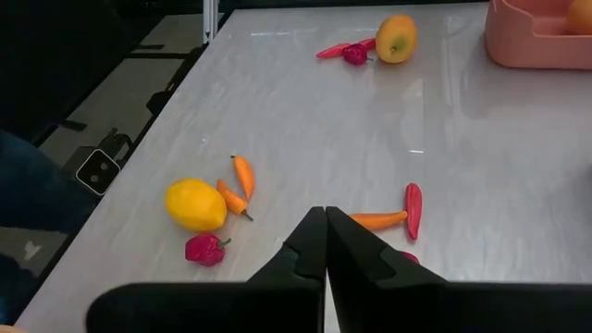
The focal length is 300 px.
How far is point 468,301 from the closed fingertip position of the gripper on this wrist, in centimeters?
7.5

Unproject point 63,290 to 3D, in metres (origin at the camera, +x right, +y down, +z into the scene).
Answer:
(-0.228, 0.120, 0.292)

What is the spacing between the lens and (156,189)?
35.2 centimetres

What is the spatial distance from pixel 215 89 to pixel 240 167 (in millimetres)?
177

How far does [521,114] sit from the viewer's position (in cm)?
34.1

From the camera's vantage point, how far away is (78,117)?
6.301 feet

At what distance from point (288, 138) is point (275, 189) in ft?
0.244

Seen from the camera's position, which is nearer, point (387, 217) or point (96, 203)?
point (387, 217)

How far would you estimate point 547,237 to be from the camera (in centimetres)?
25.8

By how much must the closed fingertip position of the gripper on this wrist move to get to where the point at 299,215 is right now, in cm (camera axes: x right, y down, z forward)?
(-0.8, 3.0, 19.6)

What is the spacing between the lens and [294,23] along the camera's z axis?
1.773 feet

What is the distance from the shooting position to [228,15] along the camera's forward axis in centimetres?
60.1

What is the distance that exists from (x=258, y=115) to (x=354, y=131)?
0.431ft

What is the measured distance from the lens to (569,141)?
1.019ft

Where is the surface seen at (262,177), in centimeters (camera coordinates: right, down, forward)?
(-3.9, 1.0, 34.1)

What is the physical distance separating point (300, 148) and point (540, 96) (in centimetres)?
29.2

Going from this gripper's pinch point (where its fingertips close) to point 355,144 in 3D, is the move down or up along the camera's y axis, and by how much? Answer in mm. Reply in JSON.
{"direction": "up", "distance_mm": 46}

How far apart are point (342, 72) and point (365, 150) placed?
15.0cm

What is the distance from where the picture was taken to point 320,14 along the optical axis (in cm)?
54.8

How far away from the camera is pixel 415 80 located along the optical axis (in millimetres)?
401

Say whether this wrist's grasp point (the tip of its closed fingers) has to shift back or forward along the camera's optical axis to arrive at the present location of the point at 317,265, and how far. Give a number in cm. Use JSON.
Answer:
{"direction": "back", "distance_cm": 4.3}

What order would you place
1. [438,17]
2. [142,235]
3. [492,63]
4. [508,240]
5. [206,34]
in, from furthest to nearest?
[206,34] > [438,17] > [492,63] > [142,235] > [508,240]

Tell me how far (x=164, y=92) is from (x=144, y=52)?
2.341 metres

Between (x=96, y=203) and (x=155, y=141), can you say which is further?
(x=155, y=141)

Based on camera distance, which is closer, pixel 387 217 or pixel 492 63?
pixel 387 217

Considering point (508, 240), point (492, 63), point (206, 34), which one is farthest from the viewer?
point (206, 34)

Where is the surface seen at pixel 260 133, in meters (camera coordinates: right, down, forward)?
(-0.046, -0.044, 0.384)
